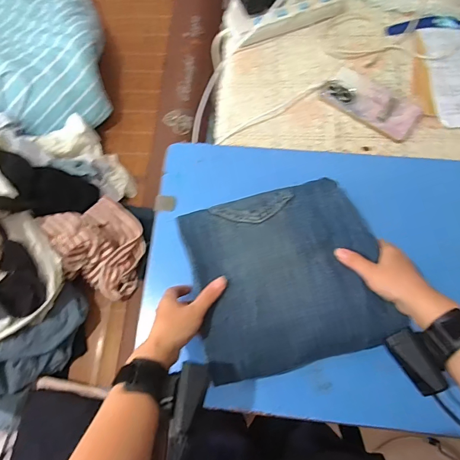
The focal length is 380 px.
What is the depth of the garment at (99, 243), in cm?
85.2
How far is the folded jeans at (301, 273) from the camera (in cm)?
49.7
